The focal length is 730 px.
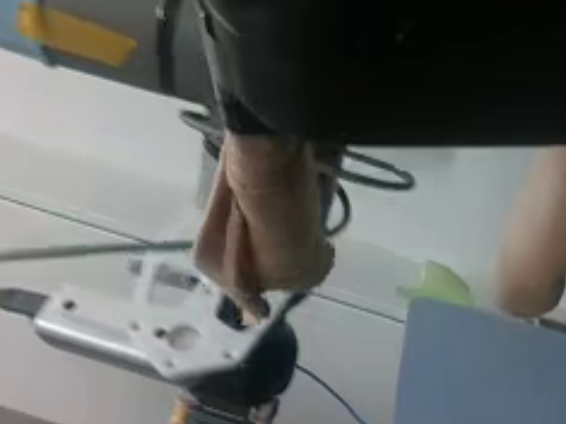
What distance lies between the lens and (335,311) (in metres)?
1.14

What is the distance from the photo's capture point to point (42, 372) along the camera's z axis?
2.895 ft

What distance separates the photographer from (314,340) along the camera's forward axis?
107.1 centimetres

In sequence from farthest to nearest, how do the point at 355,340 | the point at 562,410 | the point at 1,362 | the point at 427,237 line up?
the point at 427,237 → the point at 355,340 → the point at 562,410 → the point at 1,362

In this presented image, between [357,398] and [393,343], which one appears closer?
[357,398]

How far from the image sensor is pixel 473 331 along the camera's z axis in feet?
3.54

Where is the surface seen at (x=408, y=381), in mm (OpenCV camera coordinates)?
(164, 224, 952)

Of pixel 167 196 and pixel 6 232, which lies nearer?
pixel 6 232

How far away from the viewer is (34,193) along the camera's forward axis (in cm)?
120.7

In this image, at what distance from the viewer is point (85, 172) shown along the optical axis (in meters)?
1.35

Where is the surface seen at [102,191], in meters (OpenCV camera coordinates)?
(-0.301, -0.034, 1.282)

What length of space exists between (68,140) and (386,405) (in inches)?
29.93

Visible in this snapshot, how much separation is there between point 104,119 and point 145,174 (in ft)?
0.39

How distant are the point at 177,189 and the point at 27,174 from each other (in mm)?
244

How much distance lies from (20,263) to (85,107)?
343 mm

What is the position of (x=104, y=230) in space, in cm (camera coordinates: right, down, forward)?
(-27.2, 2.8, 117.6)

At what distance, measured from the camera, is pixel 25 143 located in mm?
1388

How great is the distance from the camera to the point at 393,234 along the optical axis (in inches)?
50.74

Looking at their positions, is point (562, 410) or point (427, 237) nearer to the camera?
point (562, 410)

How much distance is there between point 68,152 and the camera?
1.38m

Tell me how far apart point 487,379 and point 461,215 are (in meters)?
0.35

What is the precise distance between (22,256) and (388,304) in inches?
21.56

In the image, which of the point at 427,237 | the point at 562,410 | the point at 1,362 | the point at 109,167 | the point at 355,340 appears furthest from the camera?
the point at 109,167
